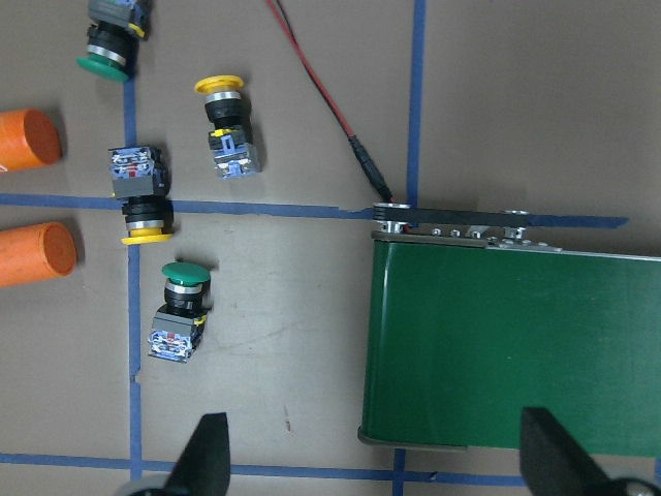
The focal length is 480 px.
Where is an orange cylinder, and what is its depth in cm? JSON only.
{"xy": [37, 252], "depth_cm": 37.2}
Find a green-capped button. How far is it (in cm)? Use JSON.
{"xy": [184, 274], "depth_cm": 38.8}
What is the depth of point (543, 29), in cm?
39.4
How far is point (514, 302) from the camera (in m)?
0.347
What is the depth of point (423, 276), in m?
0.344
